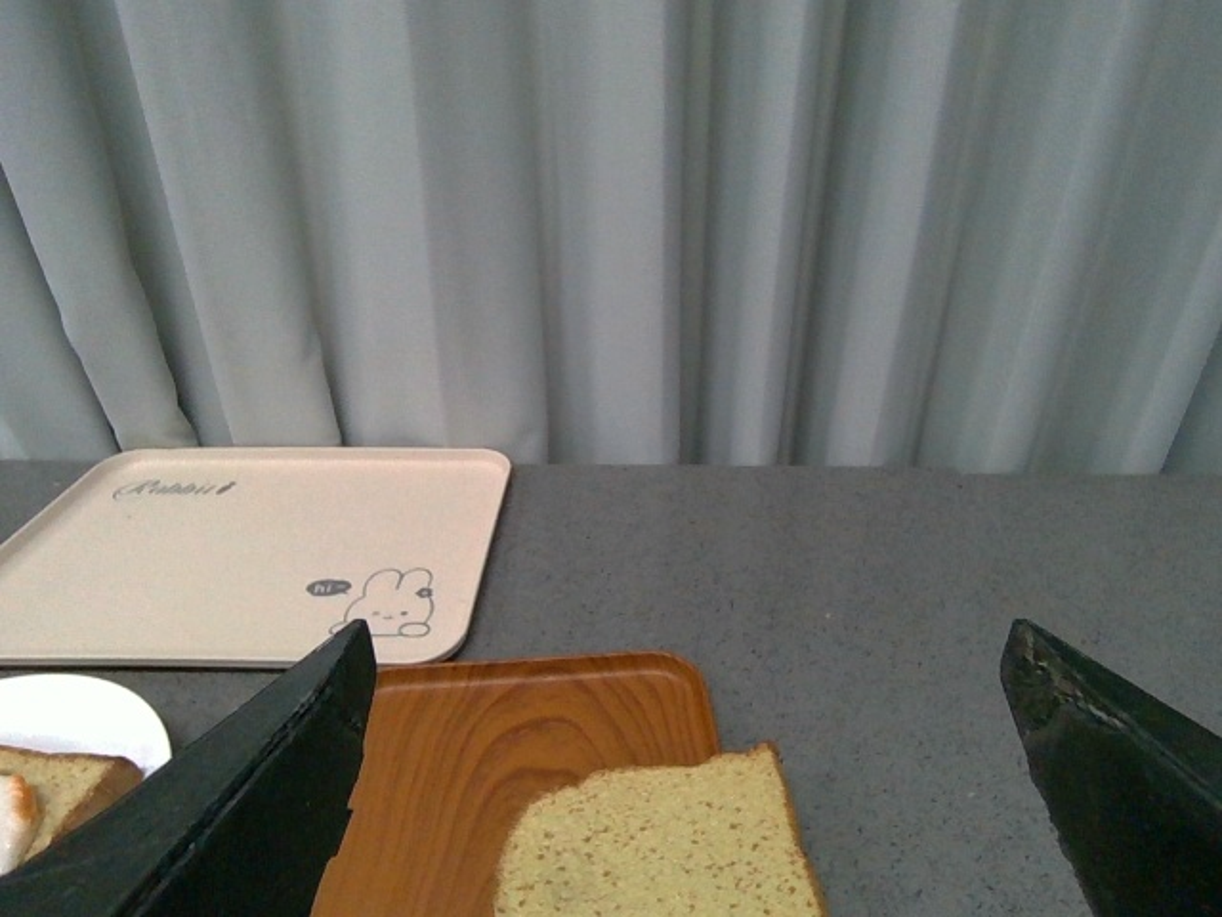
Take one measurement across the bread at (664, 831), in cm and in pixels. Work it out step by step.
True size ≈ 13.5 cm
Opposite edges: (512, 831), (797, 831)
Apparent size = 797 − 512 = 285 px
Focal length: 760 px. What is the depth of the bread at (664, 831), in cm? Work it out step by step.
Depth = focal length × true size / apparent size = 760 × 13.5 / 285 = 36.0 cm
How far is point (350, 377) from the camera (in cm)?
66.9
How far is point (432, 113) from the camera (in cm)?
54.1
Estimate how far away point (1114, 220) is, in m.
0.606
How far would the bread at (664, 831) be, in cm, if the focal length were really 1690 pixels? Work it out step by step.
Depth = focal length × true size / apparent size = 1690 × 13.5 / 285 = 80.1 cm
